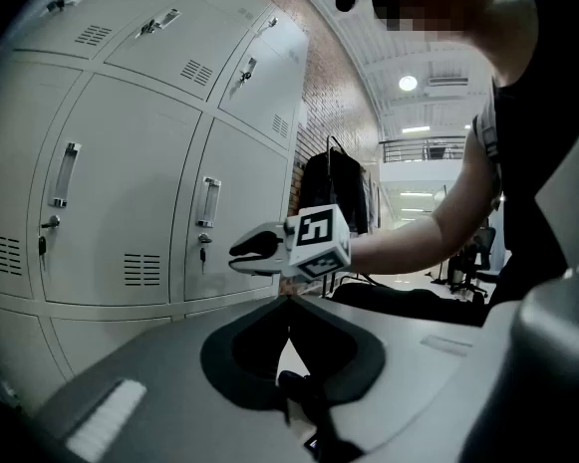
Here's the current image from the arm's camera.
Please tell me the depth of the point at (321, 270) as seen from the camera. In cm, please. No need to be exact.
19 cm.
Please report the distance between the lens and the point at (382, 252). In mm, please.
262 mm.
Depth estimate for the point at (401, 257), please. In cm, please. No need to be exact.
25 cm.
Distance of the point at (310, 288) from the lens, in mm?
1487 mm.
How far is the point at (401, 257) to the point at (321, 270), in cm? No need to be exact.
18 cm.
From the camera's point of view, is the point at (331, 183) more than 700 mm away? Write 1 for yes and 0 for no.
1
